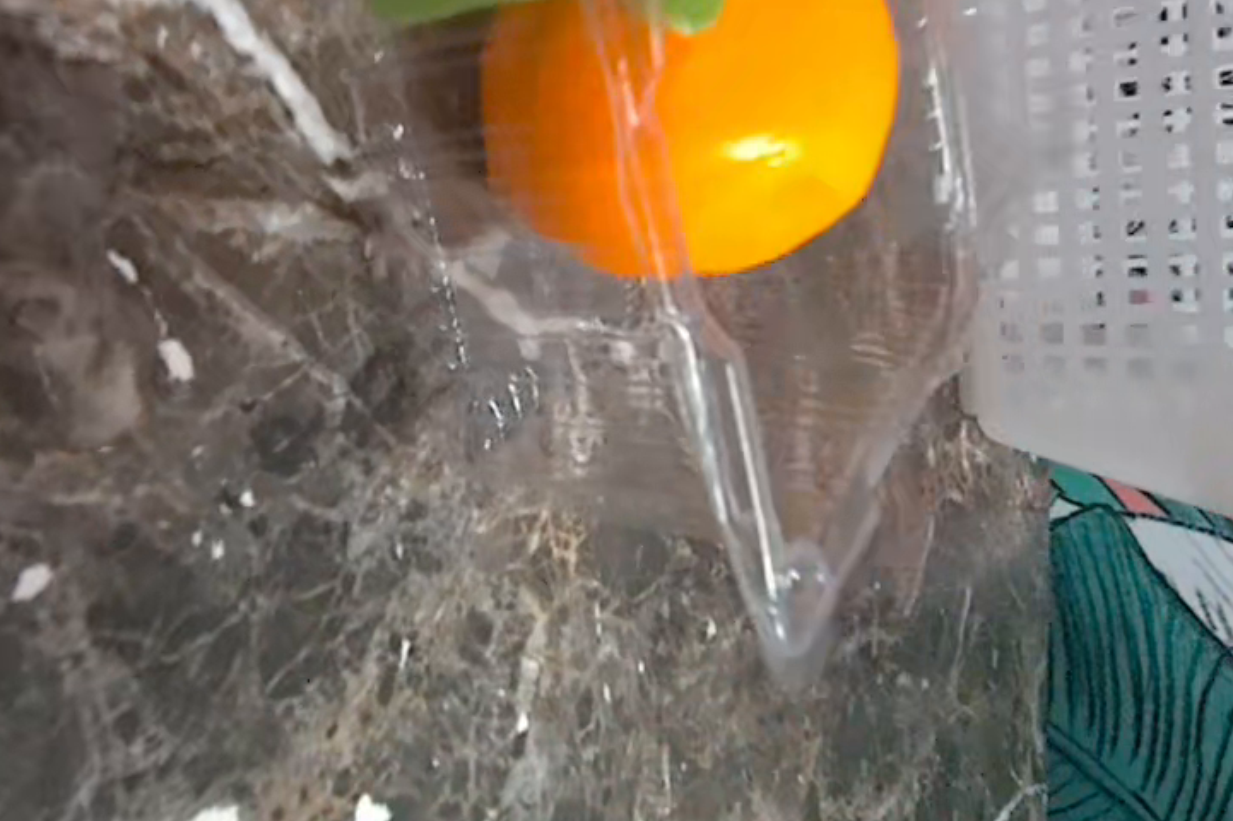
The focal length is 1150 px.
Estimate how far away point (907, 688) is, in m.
0.366
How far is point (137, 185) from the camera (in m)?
0.137
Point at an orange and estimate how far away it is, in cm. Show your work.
Pixel: (784, 82)
Edges: (491, 177), (898, 59)
Span in pixels = √((898 - 491)² + (177 - 59)²) = 424 px
True span ≈ 6.0 cm
Distance = focal length × true span / span in pixels = 1150 × 6.0 / 424 = 16.3 cm
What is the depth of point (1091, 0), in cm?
36.9
